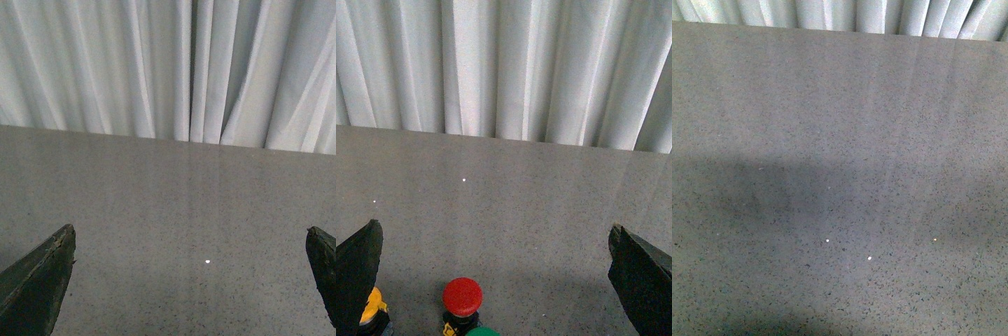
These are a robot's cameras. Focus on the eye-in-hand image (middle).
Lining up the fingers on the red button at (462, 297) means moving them 1 centimeter to the left and 17 centimeters down.
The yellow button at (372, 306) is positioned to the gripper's left.
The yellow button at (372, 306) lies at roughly 26 centimeters from the camera.
